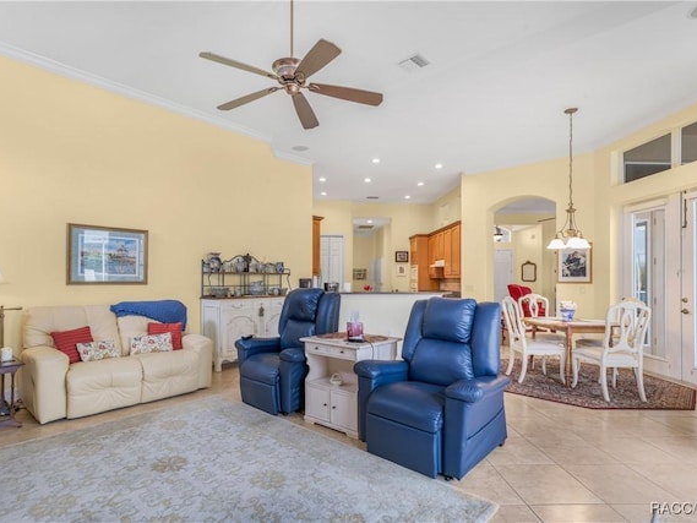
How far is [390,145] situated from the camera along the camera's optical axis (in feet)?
20.3

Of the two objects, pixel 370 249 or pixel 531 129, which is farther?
pixel 370 249

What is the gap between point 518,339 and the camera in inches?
189

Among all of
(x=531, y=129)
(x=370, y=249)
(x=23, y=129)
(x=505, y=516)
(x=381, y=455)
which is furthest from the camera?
(x=370, y=249)

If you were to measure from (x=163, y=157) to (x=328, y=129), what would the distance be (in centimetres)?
227

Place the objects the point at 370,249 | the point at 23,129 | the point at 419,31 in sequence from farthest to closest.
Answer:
the point at 370,249 > the point at 23,129 > the point at 419,31

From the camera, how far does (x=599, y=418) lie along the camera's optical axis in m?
3.55

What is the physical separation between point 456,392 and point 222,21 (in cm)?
343

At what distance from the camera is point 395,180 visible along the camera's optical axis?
8287mm

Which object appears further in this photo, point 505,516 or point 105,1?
point 105,1

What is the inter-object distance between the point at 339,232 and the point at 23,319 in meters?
7.10

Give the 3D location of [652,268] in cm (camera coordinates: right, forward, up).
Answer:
(424, 533, -10)

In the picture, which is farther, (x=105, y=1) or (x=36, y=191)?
(x=36, y=191)

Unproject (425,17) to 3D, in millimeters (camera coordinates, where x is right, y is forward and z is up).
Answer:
(626, 3095, 1972)

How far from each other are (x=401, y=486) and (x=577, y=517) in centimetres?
96

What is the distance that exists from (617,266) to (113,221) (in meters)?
6.97

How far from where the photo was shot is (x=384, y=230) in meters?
11.9

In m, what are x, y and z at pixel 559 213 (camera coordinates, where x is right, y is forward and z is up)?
(3.61, 6.54, 0.82)

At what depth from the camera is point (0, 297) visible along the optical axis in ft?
12.2

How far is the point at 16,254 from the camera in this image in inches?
150

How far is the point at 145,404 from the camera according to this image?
12.8 feet

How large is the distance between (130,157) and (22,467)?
132 inches

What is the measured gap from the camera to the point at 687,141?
15.4 ft
